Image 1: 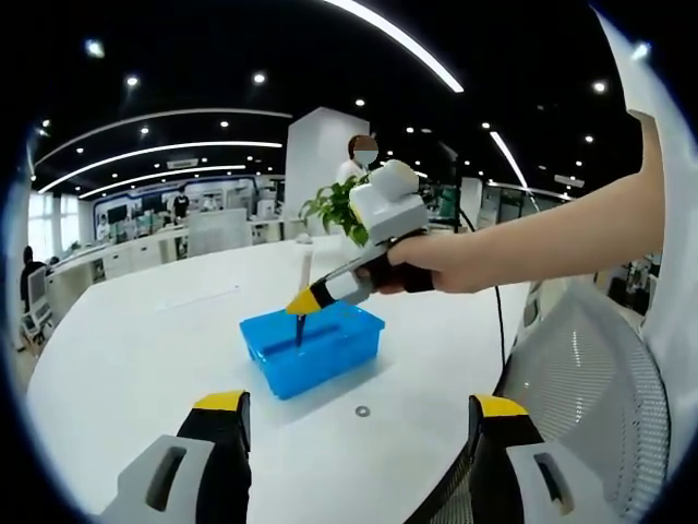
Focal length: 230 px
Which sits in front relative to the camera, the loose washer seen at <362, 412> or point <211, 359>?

loose washer seen at <362, 412>

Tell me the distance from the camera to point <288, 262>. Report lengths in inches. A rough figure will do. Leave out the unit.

31

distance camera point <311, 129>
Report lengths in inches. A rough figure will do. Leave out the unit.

108

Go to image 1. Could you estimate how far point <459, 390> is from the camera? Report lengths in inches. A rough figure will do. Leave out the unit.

10

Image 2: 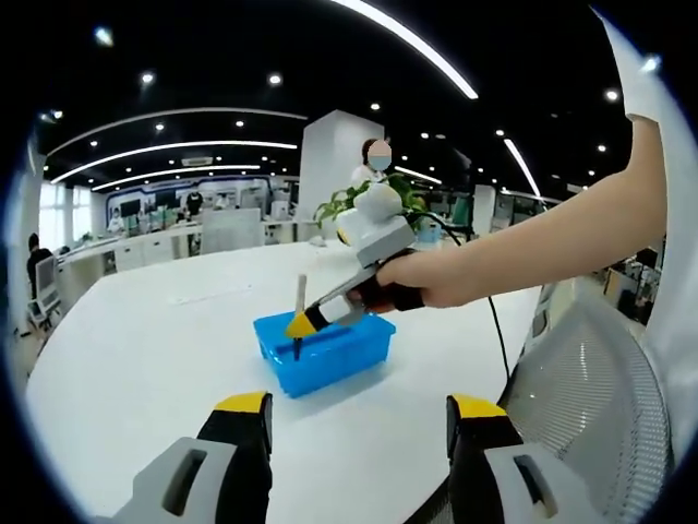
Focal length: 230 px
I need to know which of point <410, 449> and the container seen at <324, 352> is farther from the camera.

container seen at <324, 352>

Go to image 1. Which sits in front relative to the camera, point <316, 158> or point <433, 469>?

point <433, 469>

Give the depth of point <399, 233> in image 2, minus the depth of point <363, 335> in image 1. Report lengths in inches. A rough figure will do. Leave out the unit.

-3

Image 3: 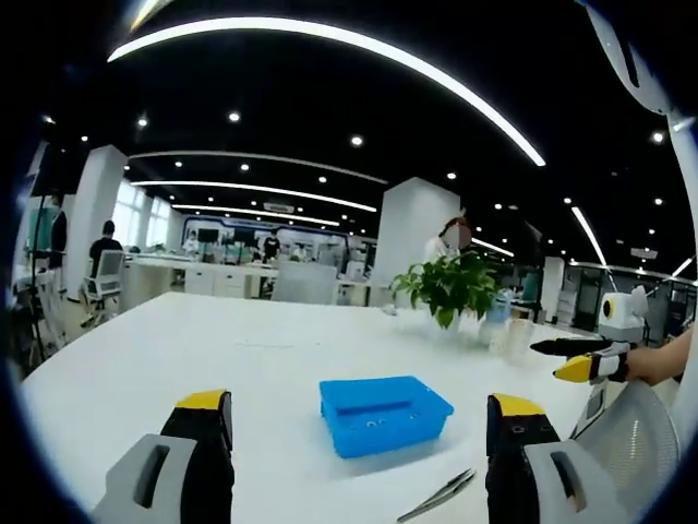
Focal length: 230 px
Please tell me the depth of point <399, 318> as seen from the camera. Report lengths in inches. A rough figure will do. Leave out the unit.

44

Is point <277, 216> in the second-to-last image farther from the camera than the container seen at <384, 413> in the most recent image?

yes

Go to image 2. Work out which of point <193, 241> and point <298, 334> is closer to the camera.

point <298, 334>

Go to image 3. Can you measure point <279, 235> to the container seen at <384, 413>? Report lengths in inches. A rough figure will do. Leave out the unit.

197

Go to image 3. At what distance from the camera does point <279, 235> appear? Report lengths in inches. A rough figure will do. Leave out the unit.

189

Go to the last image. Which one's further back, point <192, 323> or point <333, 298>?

point <333, 298>

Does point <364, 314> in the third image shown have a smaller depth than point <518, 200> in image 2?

yes

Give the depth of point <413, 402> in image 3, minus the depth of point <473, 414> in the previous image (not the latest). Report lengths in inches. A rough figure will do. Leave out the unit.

11

